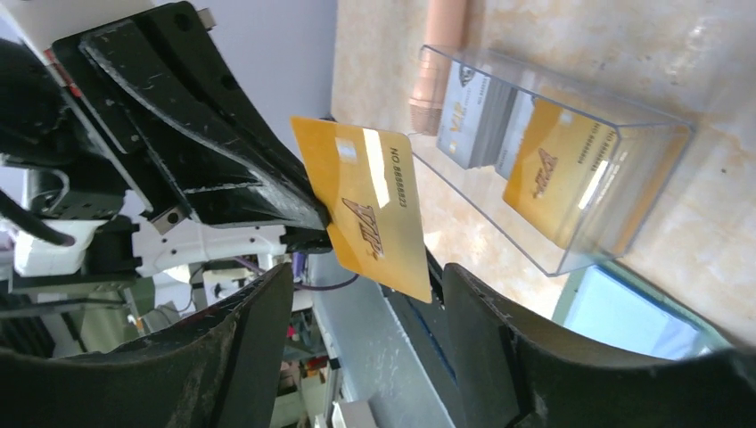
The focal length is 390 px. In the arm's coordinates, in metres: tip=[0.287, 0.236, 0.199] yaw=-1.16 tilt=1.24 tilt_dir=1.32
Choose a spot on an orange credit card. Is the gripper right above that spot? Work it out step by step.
Orange credit card: pixel (357, 158)
Spot straight below the gripper: (661, 221)
Gap right in the picture ≈ -0.007 m
Gap up in the picture ≈ 0.042 m
Picture right, in the arm's axes = (cos(yaw), sin(yaw)) = (cos(-1.16), sin(-1.16)) = (0.399, -0.917)
Picture up, in the arm's axes = (-sin(yaw), cos(yaw)) = (0.917, 0.399)
Move = gap right × picture right + gap up × picture up = -0.007 × (0.399, -0.917) + 0.042 × (0.917, 0.399) = (0.036, 0.023) m
Target = tip + move = (0.287, 0.236) + (0.036, 0.023) = (0.323, 0.259) m
Length of the move = √(0.036² + 0.023²) = 0.043 m
Lined up (within 0.02 m)? 0.043 ≥ 0.02, so no
